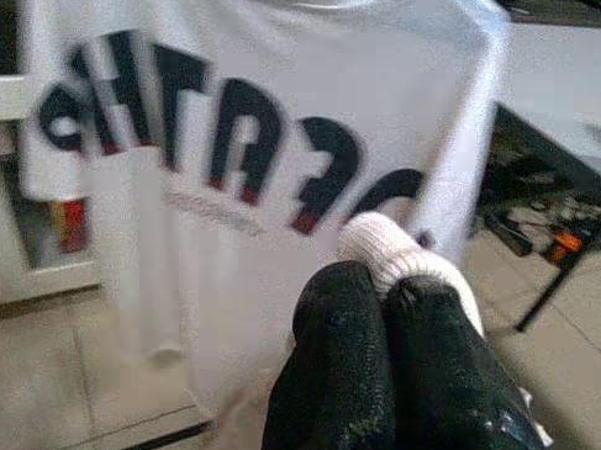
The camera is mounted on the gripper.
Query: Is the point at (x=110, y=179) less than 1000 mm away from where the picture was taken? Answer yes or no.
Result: yes
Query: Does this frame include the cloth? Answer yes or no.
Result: yes
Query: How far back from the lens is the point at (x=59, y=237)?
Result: I'd say 983 mm.
